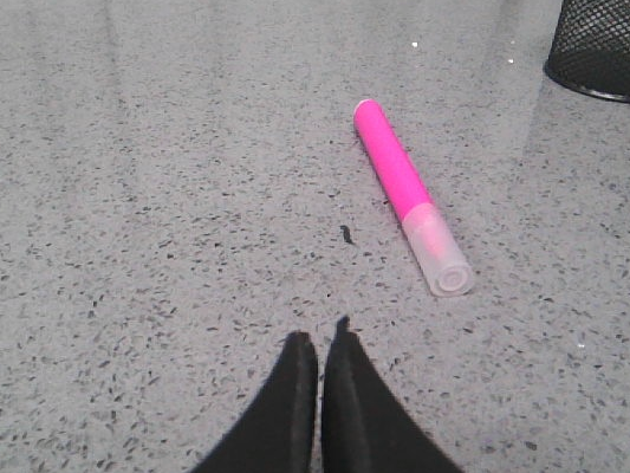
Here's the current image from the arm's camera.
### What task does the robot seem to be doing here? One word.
Grasping

### distance from camera to the surface at <455, 326>?
189 mm.

### Estimate how far from the lens the surface at <65, 98> is.
323 mm.

### camera to the pink pen at <407, 193> distance pls
232 mm.

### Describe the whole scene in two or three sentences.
A speckled grey surface fills most of the view, with a pink pen-like marker lying on it right of center, its translucent capped end toward the camera. Part of a black mesh container shows in the top right corner. Two dark, pointed gripper fingers come in from the bottom edge, close together and not touching the marker.

### Is it the surface at <411, 77> or the surface at <378, 200> that's farther from the camera?
The surface at <411, 77>.

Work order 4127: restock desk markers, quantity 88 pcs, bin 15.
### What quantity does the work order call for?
88 pcs

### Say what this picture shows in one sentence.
A bright pink marker with a translucent cap lies on a speckled grey surface, with dark gripper tips at the bottom and part of a black mesh container at the top right.

